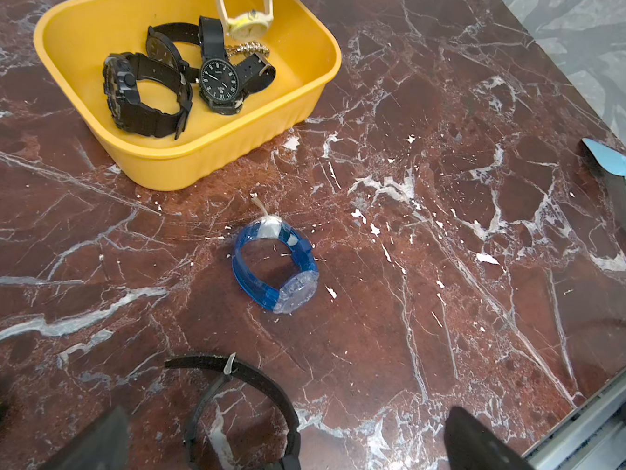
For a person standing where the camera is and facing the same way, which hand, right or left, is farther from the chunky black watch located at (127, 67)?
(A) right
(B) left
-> A
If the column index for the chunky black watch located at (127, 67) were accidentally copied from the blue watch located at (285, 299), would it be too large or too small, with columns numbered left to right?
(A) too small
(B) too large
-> B
